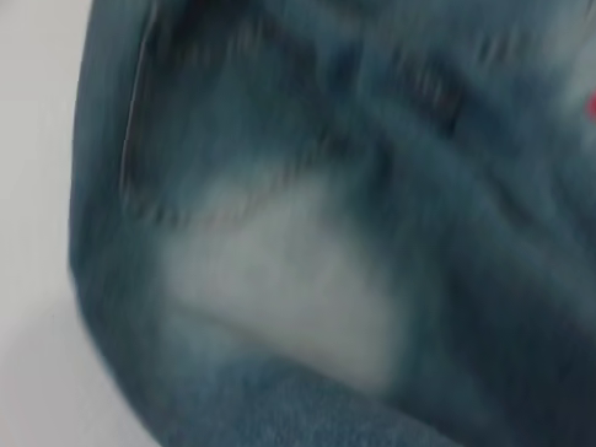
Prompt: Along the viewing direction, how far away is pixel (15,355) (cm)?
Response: around 35.4 cm

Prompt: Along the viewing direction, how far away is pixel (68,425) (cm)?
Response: around 32.4 cm

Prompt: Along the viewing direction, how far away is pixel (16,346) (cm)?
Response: around 35.6 cm

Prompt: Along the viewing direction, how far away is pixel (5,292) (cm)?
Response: around 37.7 cm

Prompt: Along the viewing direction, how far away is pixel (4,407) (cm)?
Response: around 33.9 cm

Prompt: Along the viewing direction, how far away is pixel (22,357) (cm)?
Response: around 35.2 cm

